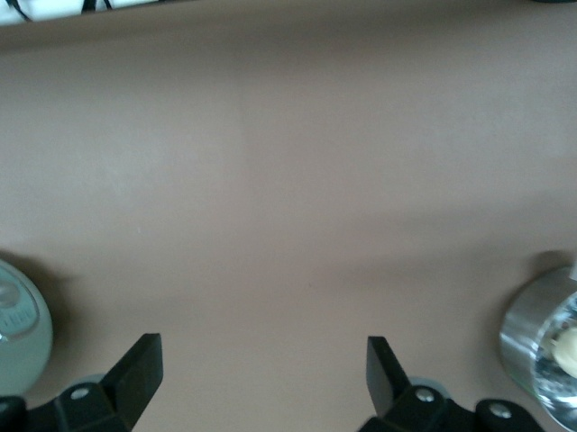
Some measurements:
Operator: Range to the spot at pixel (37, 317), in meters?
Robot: ~0.492 meters
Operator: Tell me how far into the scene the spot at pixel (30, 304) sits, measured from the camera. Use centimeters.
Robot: ~48.7 centimeters
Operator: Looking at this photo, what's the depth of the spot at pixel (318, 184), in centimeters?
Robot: ~52.6 centimeters
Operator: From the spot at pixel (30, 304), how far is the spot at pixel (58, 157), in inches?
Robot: ~8.6 inches
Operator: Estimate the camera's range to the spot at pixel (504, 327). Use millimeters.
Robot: ~543 millimeters
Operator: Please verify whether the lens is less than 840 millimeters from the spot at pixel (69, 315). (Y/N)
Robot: Y
